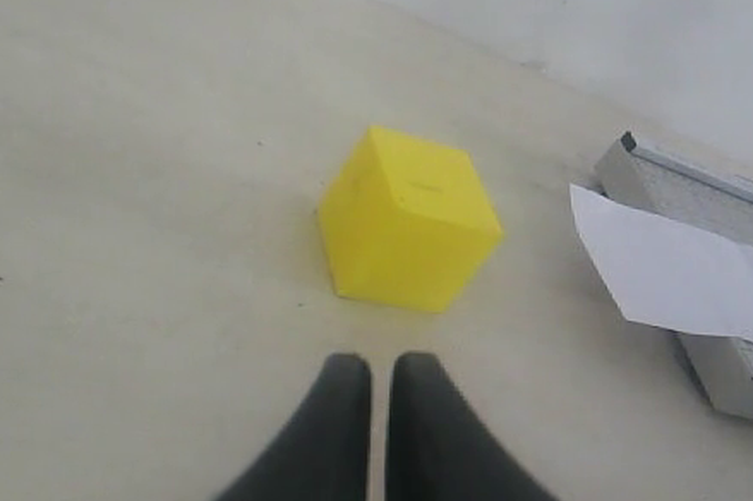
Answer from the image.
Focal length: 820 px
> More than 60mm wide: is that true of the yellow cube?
yes
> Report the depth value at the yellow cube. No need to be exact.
about 363mm
